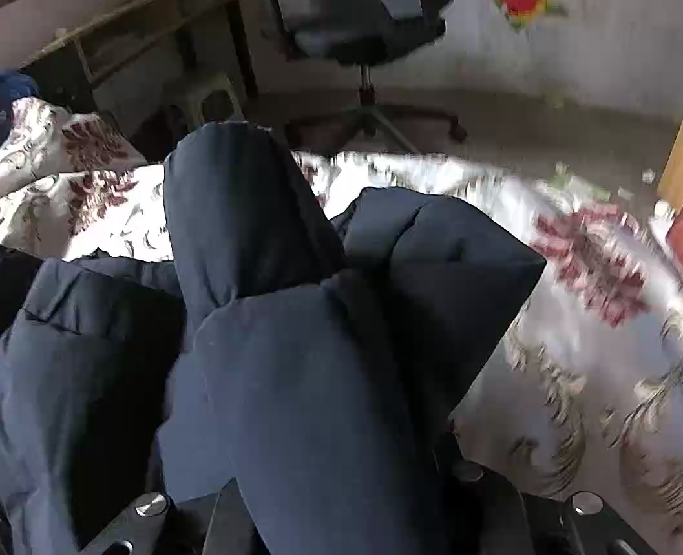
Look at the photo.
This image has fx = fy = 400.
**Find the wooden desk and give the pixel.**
(159,20)

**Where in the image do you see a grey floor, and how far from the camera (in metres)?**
(534,117), 1.50m

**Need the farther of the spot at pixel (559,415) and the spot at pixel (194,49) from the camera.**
The spot at pixel (194,49).

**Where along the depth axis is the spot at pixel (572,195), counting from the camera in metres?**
~0.43m.

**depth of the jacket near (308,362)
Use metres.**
~0.07m.

